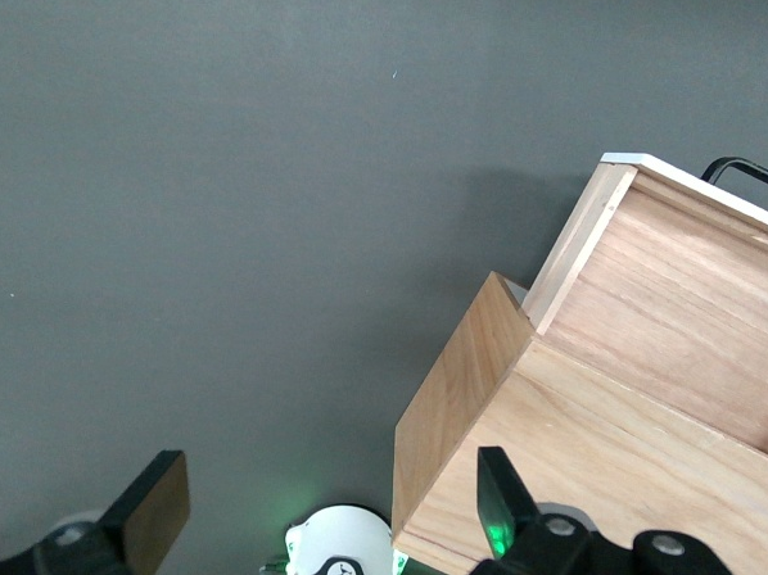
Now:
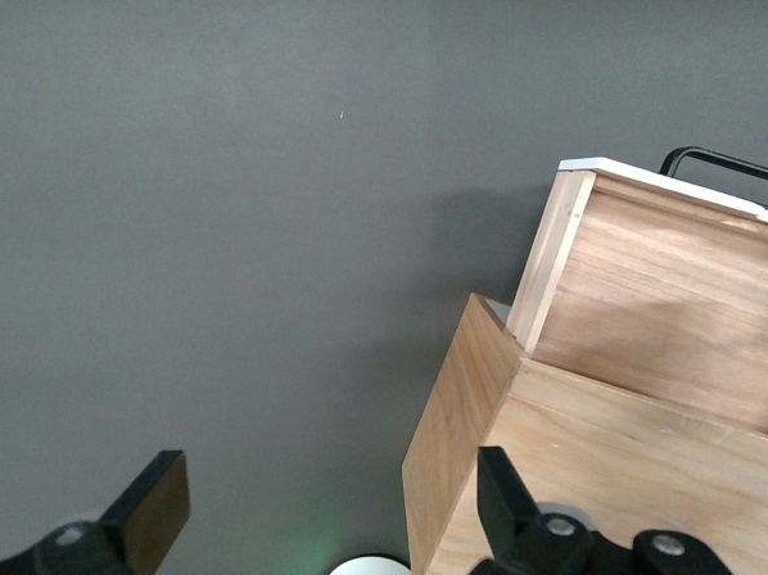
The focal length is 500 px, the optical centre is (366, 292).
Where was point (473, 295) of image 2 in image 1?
[493, 273]
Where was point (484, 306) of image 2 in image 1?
[502, 284]
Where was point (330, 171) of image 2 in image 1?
[374, 129]
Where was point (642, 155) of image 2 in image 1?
[686, 160]
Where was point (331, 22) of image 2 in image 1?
out of view
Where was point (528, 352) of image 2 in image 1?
[539, 333]
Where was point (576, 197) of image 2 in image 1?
[613, 189]
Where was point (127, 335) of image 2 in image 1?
[154, 260]
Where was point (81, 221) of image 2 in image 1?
[125, 142]
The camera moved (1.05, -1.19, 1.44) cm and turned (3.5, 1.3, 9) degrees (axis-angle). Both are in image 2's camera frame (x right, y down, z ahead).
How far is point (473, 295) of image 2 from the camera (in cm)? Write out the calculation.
Match in image 1: (493, 273)
Lens distortion: small
Without the rotation = (493, 273) rotated by (-3.5, -1.3, -9) degrees = (479, 285)
Parallax in y = 285 - 295 = -10 px
Pixels from centre = 285 - 292 = -7 px
Depth = (focal length × move down - pixels from centre × move ahead) / parallax = (500 × (-1.19) - (-7) × 1.44) / (-10) = (-595 - (-10.08)) / (-10) = -584.92 / (-10) = 58.5 cm
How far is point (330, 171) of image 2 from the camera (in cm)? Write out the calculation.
Match in image 1: (374, 129)
Lens distortion: small
Without the rotation = (374, 129) rotated by (-3.5, -1.3, -9) degrees = (340, 164)
Parallax in x = 340 - 330 = 10 px
Pixels from centre = 340 - 366 = -26 px
Depth = (focal length × move right - pixels from centre × move ahead) / parallax = (500 × 1.05 - (-26) × 1.44) / 10 = (525 - (-37.44)) / 10 = 562.44 / 10 = 56.2 cm
